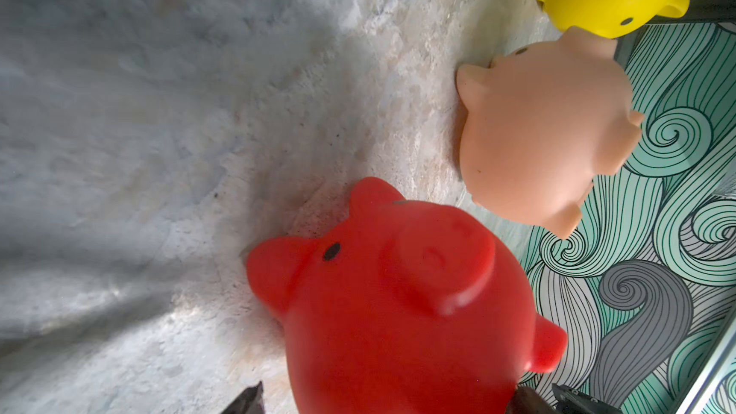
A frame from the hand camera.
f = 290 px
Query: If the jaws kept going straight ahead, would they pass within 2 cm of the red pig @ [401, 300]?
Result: No
